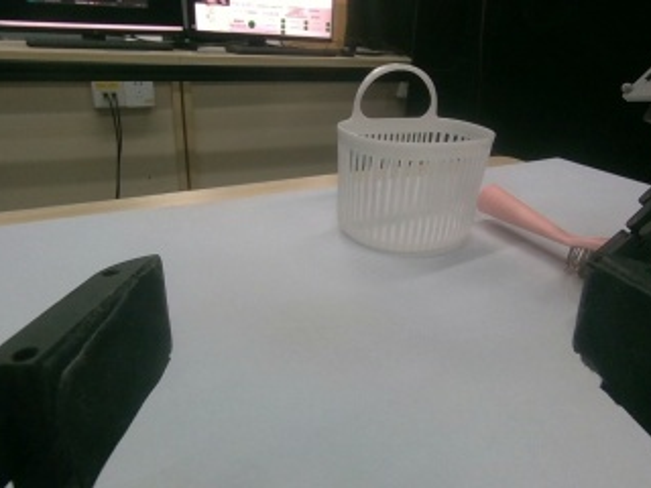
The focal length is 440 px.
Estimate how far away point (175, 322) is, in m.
0.268
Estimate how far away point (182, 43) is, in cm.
157.1
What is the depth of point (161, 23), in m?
1.600
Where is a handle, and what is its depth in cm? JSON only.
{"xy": [395, 66], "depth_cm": 38.3}
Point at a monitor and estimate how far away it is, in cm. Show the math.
Pixel: (226, 21)
Edge pixels: (188, 22), (332, 22)
Size in the image = 332 - 188 = 144 px
Physical size ≈ 59.3 cm
Depth = focal length · physical size / size in the image = 440 · 59.3 / 144 = 181.2 cm
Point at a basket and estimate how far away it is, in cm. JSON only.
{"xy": [411, 159], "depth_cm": 32.5}
